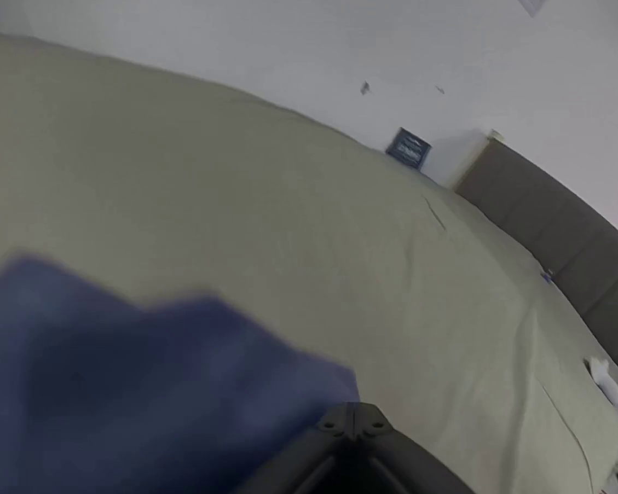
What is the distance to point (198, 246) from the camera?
0.826 feet

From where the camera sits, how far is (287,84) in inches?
37.56

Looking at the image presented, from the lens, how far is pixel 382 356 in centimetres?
24.3

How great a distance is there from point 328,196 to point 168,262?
297 millimetres

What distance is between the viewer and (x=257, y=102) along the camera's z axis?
2.735 ft

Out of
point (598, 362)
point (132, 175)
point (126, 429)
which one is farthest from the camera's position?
point (598, 362)

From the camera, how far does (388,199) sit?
0.607 m

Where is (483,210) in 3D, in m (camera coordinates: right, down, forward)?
(0.670, -0.154, 1.071)

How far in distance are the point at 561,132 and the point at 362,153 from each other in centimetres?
130.1

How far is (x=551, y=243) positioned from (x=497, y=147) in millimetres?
512

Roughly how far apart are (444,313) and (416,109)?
3.295ft

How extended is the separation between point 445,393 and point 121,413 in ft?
0.829

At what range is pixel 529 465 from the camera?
7.73 inches

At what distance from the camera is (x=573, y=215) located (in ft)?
2.434

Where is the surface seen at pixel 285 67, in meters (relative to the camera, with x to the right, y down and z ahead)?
(-0.094, -0.585, 0.916)

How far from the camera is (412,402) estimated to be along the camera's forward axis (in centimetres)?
21.4

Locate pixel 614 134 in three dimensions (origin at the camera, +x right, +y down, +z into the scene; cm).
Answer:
(194.4, -83.0, 126.4)

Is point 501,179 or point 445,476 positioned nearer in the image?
point 445,476

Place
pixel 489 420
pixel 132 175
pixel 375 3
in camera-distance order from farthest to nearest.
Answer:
1. pixel 375 3
2. pixel 132 175
3. pixel 489 420

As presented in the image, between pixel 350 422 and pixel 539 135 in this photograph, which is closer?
pixel 350 422

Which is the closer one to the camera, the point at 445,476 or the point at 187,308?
the point at 445,476

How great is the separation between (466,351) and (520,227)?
0.841m

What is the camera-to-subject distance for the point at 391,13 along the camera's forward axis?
0.845 meters
